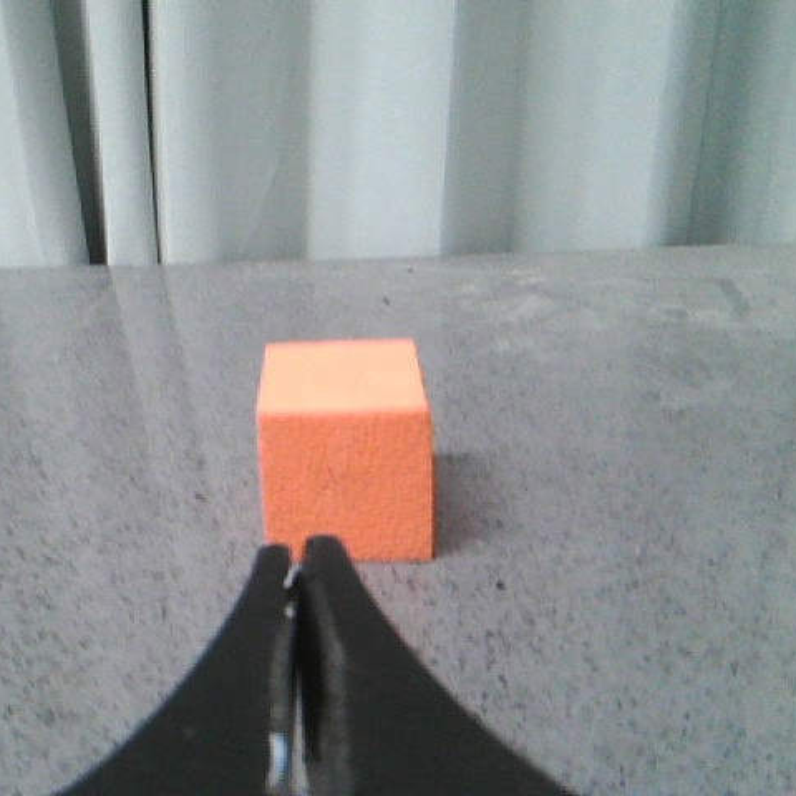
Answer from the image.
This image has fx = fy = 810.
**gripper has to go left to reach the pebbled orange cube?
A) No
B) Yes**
A)

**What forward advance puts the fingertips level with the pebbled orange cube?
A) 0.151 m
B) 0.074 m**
A)

